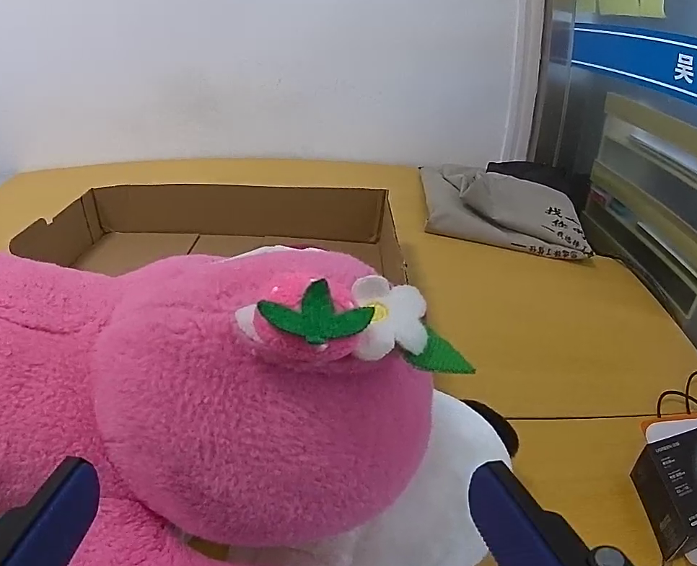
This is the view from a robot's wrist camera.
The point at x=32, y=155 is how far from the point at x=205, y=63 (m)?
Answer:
0.58
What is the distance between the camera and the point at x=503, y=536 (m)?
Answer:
0.09
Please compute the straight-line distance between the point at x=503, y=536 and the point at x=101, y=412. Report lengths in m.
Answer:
0.13
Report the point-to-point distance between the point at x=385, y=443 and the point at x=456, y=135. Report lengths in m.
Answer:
1.05
